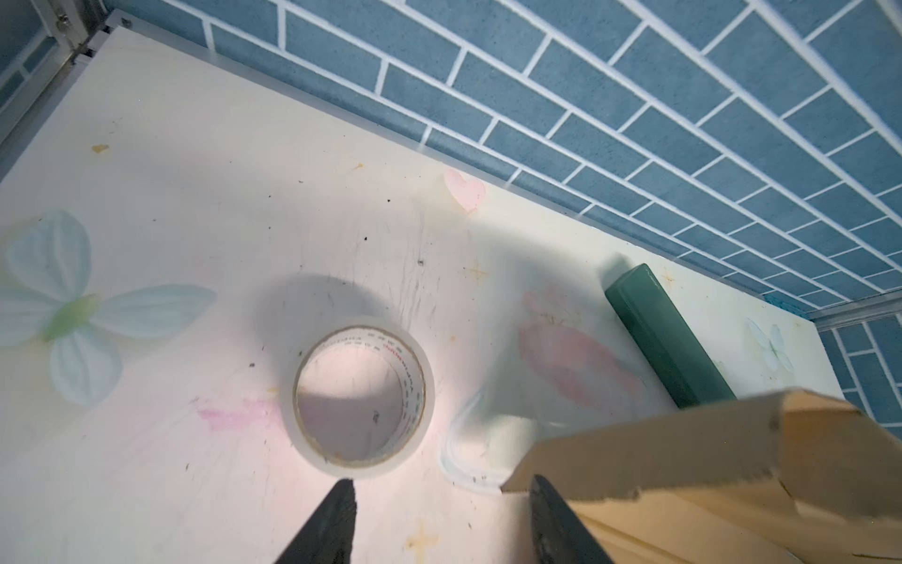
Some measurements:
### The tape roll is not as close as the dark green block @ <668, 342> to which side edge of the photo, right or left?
right

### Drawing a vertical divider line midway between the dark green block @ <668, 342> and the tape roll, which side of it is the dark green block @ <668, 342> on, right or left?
right

